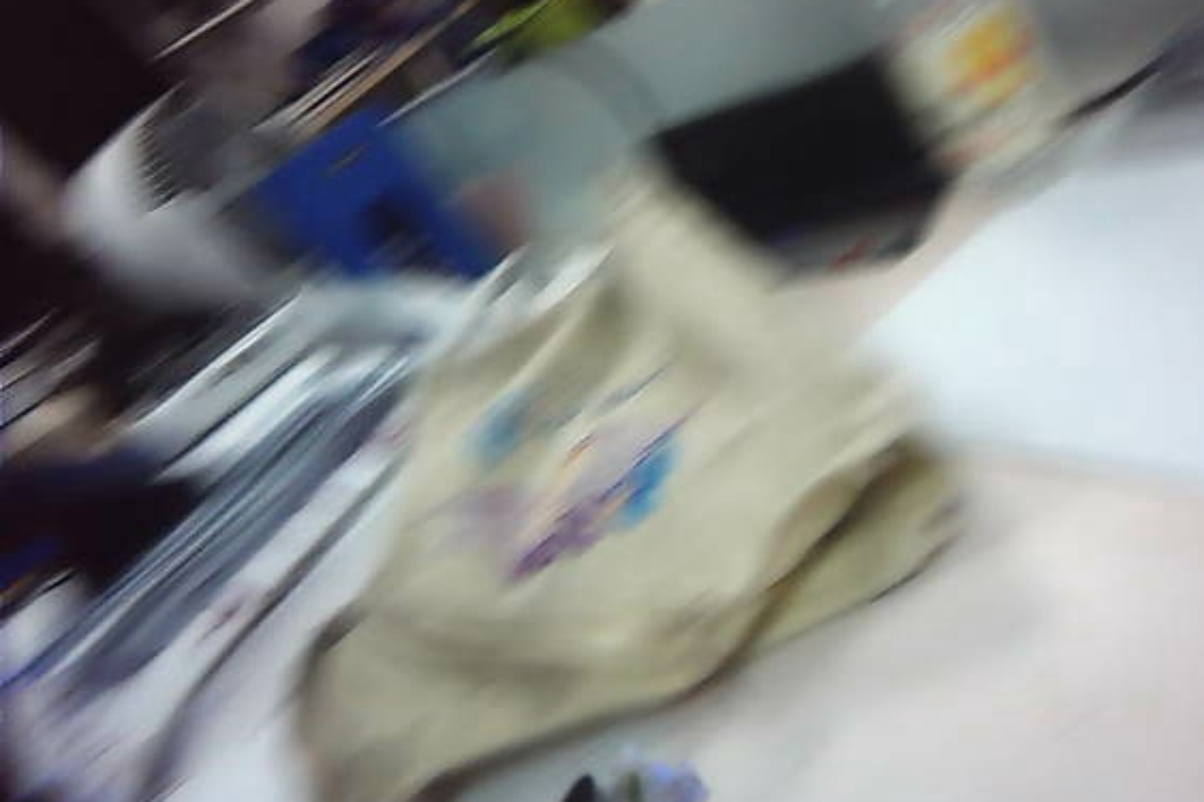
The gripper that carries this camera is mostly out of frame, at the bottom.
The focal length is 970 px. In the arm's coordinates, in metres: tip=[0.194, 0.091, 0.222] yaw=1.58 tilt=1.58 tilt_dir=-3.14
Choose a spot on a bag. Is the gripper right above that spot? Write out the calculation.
Bag: at (644, 484)
Where the gripper would land: below the picture
Error right in the picture ≈ -0.115 m
Error up in the picture ≈ 0.320 m
Picture right, in the arm's axes = (cos(yaw), sin(yaw)) = (cos(1.58), sin(1.58)) = (-0.009, 1.000)
Picture up, in the arm's axes = (-sin(yaw), cos(yaw)) = (-1.000, -0.009)
Move = error right · picture right + error up · picture up = -0.115 · (-0.009, 1.000) + 0.320 · (-1.000, -0.009) = (-0.319, -0.118) m
New position = tip + move = (0.194, 0.091) + (-0.319, -0.118) = (-0.125, -0.027) m
Distance to move = √((-0.319)² + (-0.118)²) = 0.340 m
Lined up (within 0.02 m)? 0.340 ≥ 0.02, so no
